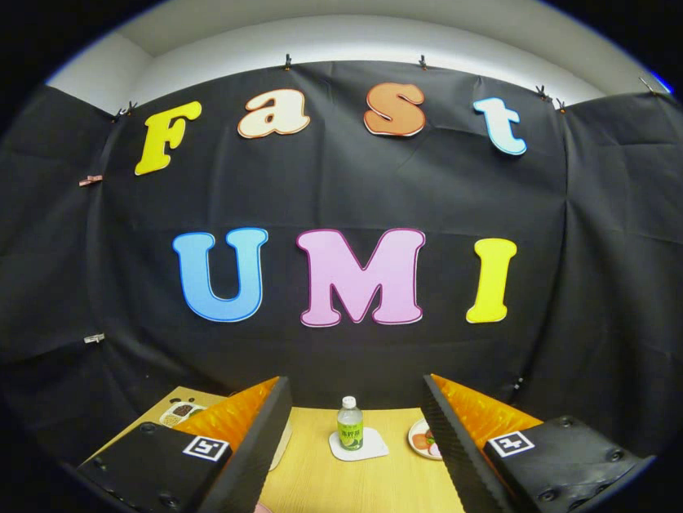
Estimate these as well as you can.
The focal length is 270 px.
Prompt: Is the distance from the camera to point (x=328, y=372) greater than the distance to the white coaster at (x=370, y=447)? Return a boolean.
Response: true

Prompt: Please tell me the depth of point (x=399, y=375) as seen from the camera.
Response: 70.8 centimetres

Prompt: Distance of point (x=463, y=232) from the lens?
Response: 67.3 centimetres

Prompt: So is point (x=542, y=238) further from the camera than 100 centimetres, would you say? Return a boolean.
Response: false

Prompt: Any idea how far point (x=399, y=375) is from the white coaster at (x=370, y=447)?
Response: 27.1 centimetres

